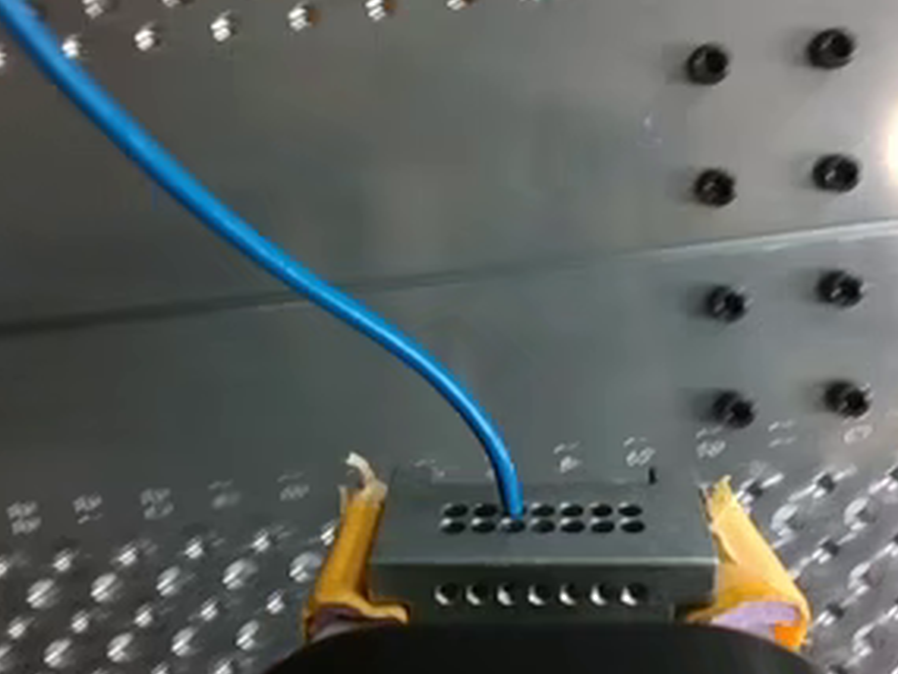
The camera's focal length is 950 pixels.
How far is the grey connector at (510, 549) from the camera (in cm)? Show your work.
Actual size ≈ 4.0 cm
Edges: (377, 542), (714, 560)
Size in the image = √((714 − 377)² + (560 − 542)²) = 337 px
Depth = focal length × actual size ÷ size in the image = 950 × 4.0 ÷ 337 = 11.3 cm
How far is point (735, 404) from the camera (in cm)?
26.0
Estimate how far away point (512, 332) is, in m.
0.258
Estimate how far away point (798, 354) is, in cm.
25.6
